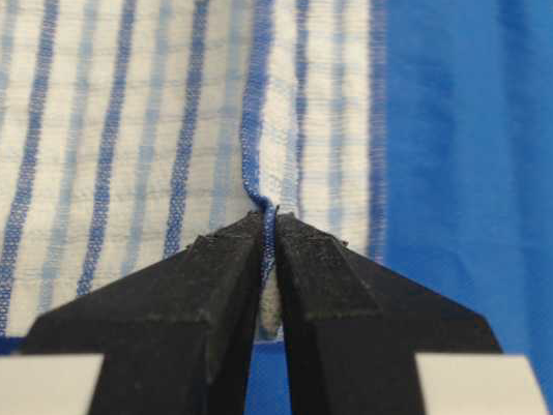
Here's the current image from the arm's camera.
Next, the distance between the surface at (386,111) and the towel located at (152,130).
Answer:
Estimated: 7.9 centimetres.
Next, the distance between the surface at (107,181) and the surface at (59,207).
Answer:
Estimated: 1.7 centimetres.
Next, the distance between the surface at (444,38) and the surface at (80,223).
Answer:
Estimated: 14.0 centimetres.
Next, the distance between the surface at (483,179) and the surface at (73,250).
Answer:
Estimated: 13.9 centimetres.
How far away does the towel located at (152,130) sit from the point where this was shot?
Answer:
I'd estimate 21.0 centimetres.
